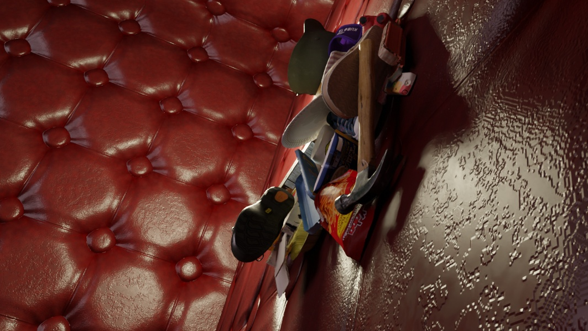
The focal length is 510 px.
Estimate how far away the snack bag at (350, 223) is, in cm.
86.3
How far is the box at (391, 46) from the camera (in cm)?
94.9
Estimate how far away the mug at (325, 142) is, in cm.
117.6
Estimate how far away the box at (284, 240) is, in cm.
109.7
